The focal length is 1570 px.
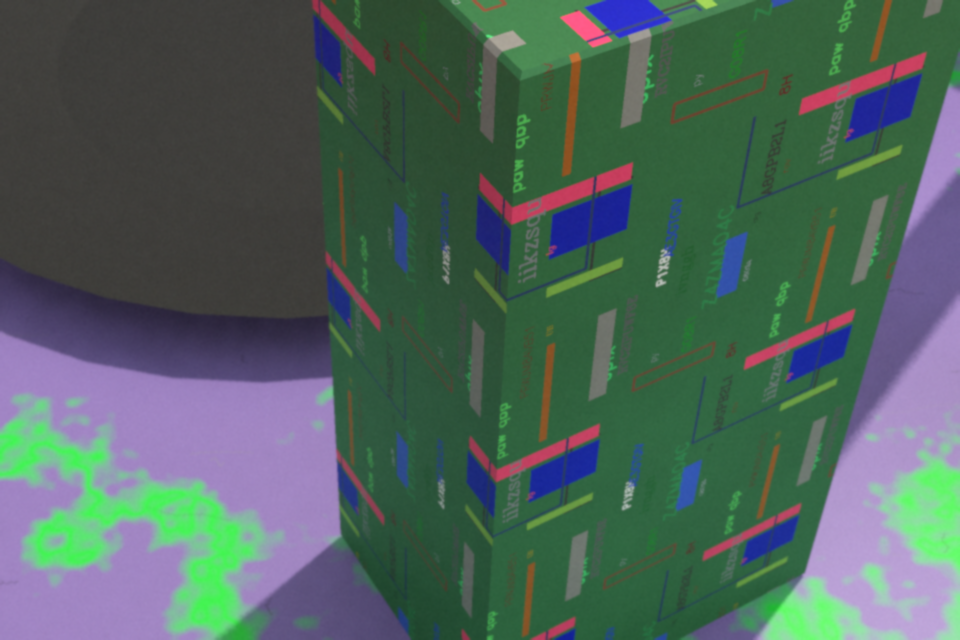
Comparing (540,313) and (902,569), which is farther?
(902,569)

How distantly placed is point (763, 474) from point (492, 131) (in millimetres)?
128

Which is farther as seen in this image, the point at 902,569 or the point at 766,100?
the point at 902,569

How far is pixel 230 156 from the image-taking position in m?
0.464

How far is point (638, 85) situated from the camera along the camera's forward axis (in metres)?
0.226

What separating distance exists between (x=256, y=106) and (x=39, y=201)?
3.08 inches

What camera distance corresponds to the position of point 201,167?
0.460 metres

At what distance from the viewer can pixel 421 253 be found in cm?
26.5

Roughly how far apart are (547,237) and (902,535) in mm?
179

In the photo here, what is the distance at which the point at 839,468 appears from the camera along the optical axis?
39.1 cm

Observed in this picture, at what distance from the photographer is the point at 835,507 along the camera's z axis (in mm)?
382

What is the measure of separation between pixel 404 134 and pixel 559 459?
65 mm

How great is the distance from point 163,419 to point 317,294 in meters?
0.050

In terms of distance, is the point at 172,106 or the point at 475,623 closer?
the point at 475,623

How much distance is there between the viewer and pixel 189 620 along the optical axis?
0.354m

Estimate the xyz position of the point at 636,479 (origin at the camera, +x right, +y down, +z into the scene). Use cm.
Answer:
(3.0, 3.0, 29.7)

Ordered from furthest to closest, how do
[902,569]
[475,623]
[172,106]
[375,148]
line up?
1. [172,106]
2. [902,569]
3. [475,623]
4. [375,148]

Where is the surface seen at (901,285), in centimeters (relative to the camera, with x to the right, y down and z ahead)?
(11.8, -1.0, 43.9)

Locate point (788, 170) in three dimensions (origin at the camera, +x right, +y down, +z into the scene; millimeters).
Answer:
(51, -25, 259)

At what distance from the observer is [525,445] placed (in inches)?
10.61

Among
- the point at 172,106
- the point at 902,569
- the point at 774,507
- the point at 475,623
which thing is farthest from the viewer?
the point at 172,106

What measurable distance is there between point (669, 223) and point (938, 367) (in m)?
0.192

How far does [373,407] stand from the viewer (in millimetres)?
316
